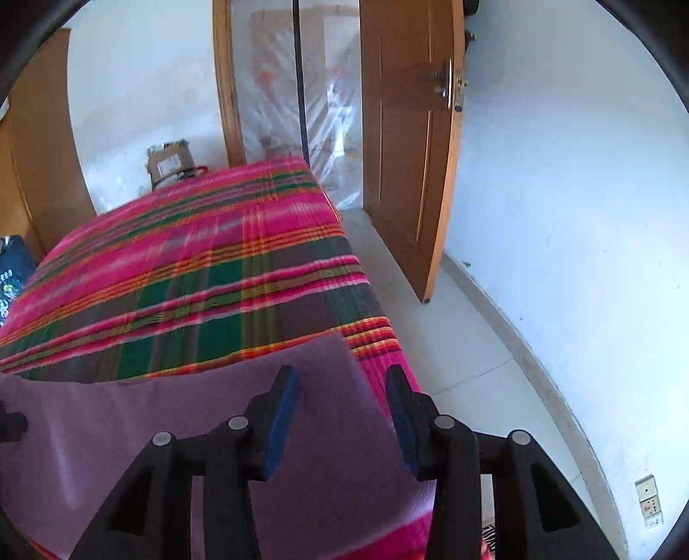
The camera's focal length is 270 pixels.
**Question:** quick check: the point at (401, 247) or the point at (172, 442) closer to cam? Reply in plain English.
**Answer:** The closer one is the point at (172, 442).

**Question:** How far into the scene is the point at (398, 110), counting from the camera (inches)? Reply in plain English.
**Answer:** 36.5 inches, roughly.

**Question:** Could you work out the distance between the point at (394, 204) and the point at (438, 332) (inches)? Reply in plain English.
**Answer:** They're about 26.7 inches apart.

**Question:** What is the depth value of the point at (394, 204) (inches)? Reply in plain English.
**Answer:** About 50.0 inches from the camera.

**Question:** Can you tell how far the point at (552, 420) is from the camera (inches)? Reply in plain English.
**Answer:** About 27.3 inches from the camera.

